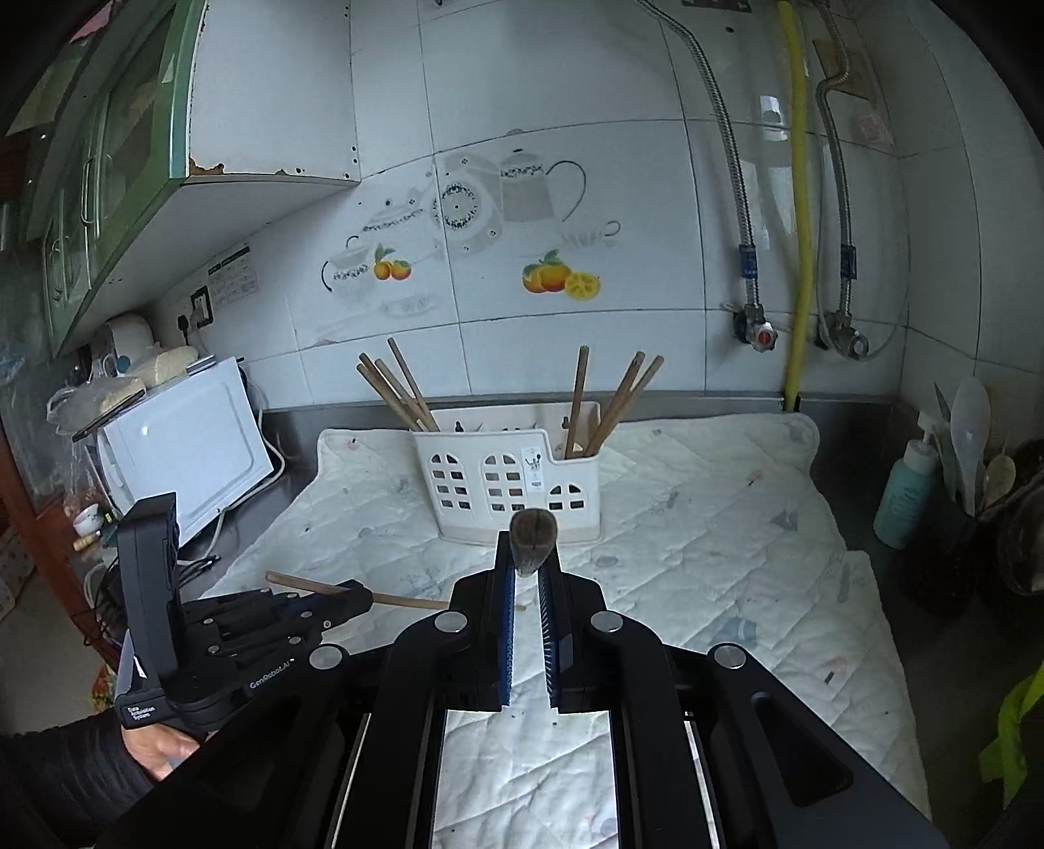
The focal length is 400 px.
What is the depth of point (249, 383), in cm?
71.1
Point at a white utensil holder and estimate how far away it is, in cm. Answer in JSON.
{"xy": [494, 461], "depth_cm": 39.9}
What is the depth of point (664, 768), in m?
0.04
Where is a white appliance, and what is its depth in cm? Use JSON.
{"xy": [190, 440], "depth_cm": 50.4}
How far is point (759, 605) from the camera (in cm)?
30.0
